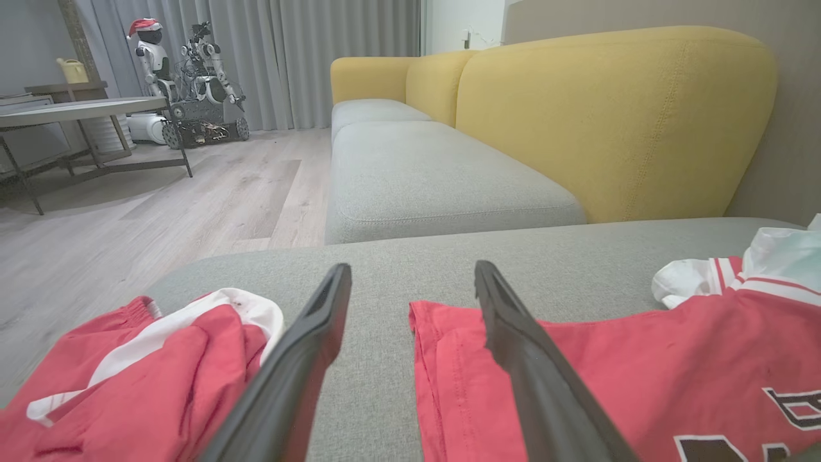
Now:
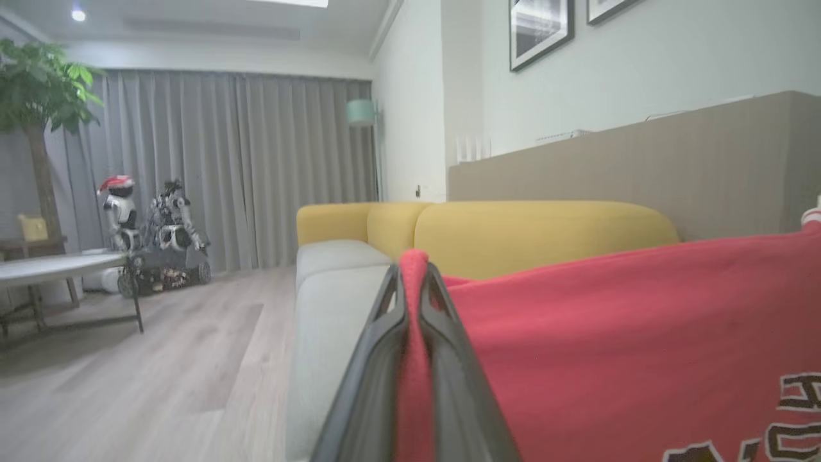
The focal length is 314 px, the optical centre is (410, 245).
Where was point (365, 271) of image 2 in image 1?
[402, 124]
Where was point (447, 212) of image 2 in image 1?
[500, 54]
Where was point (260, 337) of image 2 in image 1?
[299, 186]
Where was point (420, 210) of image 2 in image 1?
[467, 58]
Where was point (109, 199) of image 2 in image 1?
[140, 44]
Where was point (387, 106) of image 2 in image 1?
out of view
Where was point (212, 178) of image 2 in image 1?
[240, 23]
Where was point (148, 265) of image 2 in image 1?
[188, 117]
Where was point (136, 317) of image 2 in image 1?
[184, 161]
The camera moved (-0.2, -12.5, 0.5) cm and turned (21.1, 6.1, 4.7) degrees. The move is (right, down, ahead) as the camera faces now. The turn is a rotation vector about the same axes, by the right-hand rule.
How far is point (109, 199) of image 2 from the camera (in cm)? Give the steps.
Match in image 1: (140, 44)
Lens distortion: too large to triangulate
Estimated depth ~ 269.2 cm
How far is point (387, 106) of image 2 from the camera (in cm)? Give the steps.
Match in image 1: out of view, so can't triangulate
Estimated depth ~ 309.3 cm
